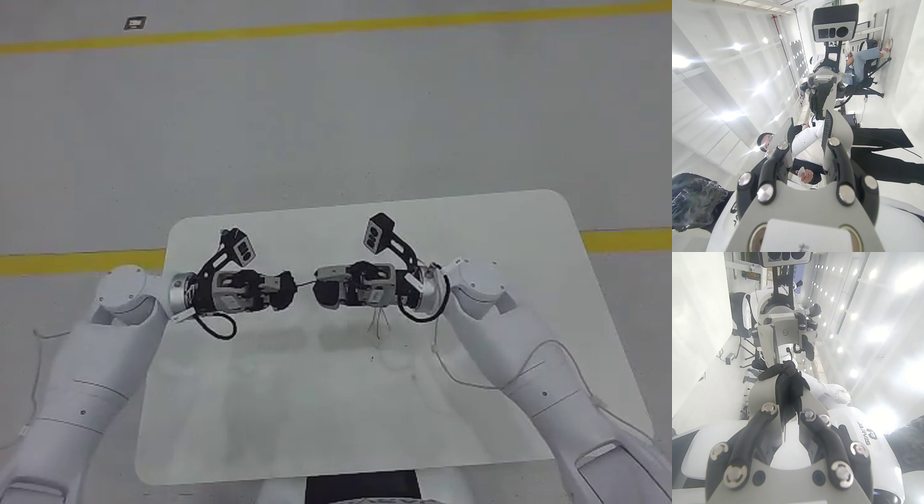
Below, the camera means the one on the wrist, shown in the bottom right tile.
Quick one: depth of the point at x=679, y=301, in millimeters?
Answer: Estimated at 333 mm.
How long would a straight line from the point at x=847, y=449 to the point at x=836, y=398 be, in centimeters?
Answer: Around 56.4 cm.
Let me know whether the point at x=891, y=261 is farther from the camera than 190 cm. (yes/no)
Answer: Yes
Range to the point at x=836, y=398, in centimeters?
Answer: Depth: 61.6 cm.
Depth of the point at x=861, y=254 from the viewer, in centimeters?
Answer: Around 542.7 cm.
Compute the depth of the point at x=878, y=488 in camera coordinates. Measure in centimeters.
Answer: That's 35.1 cm.
